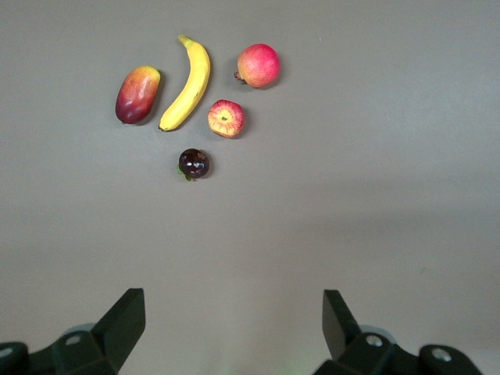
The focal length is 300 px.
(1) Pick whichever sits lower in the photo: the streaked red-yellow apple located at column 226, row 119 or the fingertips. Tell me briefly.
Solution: The fingertips are lower in the photo.
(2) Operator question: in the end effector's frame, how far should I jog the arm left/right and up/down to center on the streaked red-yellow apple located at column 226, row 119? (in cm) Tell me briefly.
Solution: Shift 3.9 centimeters to the left and 15.8 centimeters up.
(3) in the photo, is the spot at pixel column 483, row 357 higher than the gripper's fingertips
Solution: No.
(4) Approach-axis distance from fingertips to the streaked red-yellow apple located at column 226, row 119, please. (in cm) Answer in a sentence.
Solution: The approach depth from the fingertips to the streaked red-yellow apple located at column 226, row 119 is about 41.4 centimeters.
